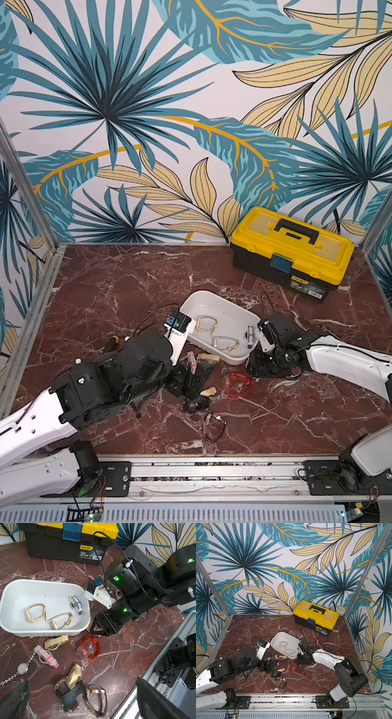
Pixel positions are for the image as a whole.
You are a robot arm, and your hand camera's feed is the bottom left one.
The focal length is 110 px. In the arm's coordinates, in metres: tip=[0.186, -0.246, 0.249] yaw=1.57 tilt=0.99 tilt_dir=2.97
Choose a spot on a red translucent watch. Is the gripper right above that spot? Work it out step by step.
Red translucent watch: pixel (90, 647)
Where the gripper would land: (61, 684)
Gap right in the picture ≈ 0.090 m
Gap up in the picture ≈ 0.101 m
Picture right, in the arm's axes = (cos(yaw), sin(yaw)) = (cos(1.57), sin(1.57)) = (0.001, 1.000)
Picture up, in the arm's axes = (-sin(yaw), cos(yaw)) = (-1.000, 0.001)
Move = gap right · picture right + gap up · picture up = 0.090 · (0.001, 1.000) + 0.101 · (-1.000, 0.001) = (-0.101, 0.090) m
New position = tip + move = (0.186, -0.246) + (-0.101, 0.090) = (0.085, -0.156) m
Distance to move = √((-0.101)² + 0.090²) = 0.135 m
Lined up (within 0.02 m)? 0.135 ≥ 0.02, so no
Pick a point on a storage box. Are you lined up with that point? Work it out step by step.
Storage box: pixel (43, 583)
Where the gripper would land: (61, 684)
Gap right in the picture ≈ -0.084 m
Gap up in the picture ≈ 0.268 m
Picture right, in the arm's axes = (cos(yaw), sin(yaw)) = (cos(1.57), sin(1.57)) = (0.001, 1.000)
Picture up, in the arm's axes = (-sin(yaw), cos(yaw)) = (-1.000, 0.001)
Move = gap right · picture right + gap up · picture up = -0.084 · (0.001, 1.000) + 0.268 · (-1.000, 0.001) = (-0.268, -0.084) m
New position = tip + move = (0.186, -0.246) + (-0.268, -0.084) = (-0.082, -0.330) m
Distance to move = √((-0.268)² + (-0.084)²) = 0.281 m
Lined up (within 0.02 m)? 0.281 ≥ 0.02, so no
